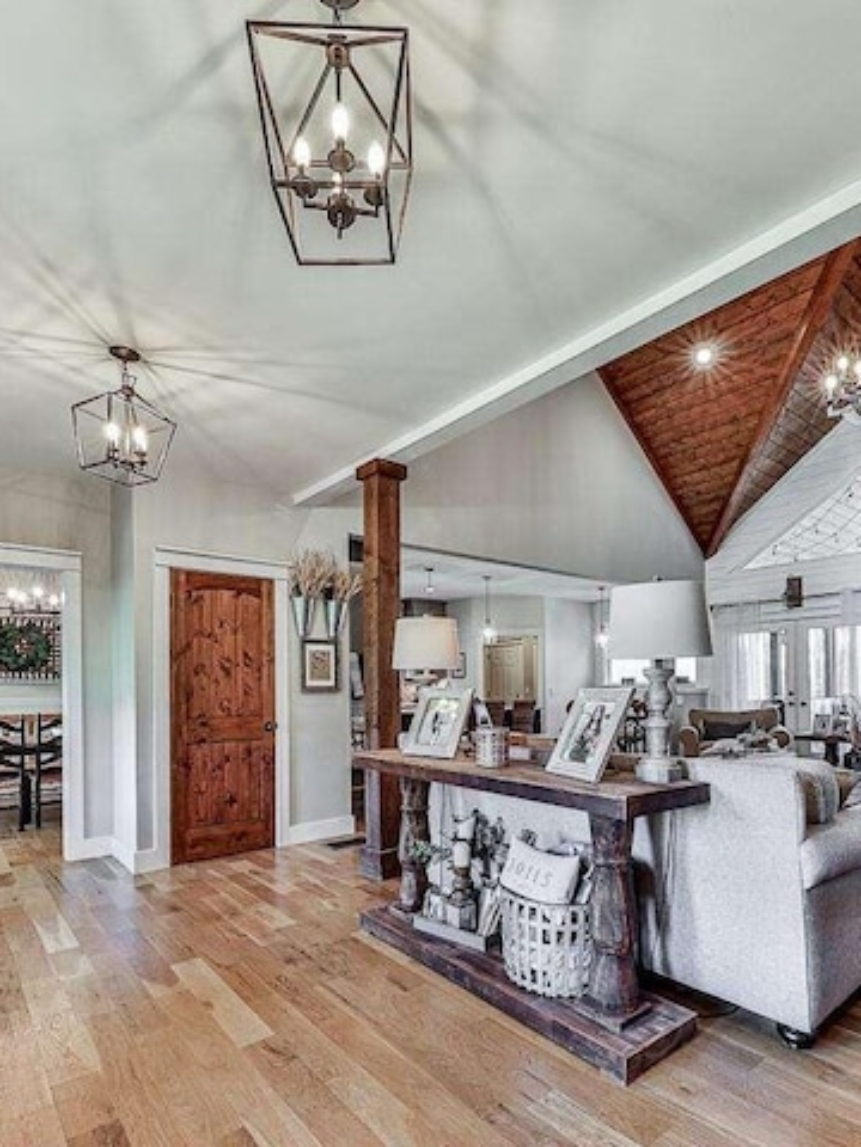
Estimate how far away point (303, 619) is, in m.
5.42
